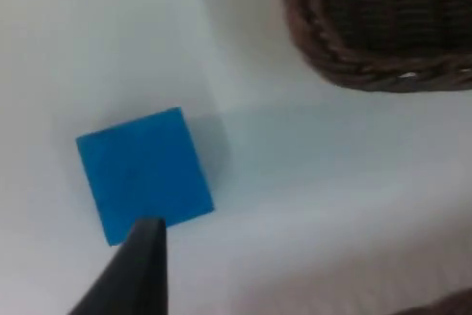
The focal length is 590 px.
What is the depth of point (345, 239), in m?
0.307
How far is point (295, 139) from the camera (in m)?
0.317
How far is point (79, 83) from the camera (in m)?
0.312
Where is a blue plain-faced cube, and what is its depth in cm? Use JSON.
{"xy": [141, 165], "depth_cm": 25.8}
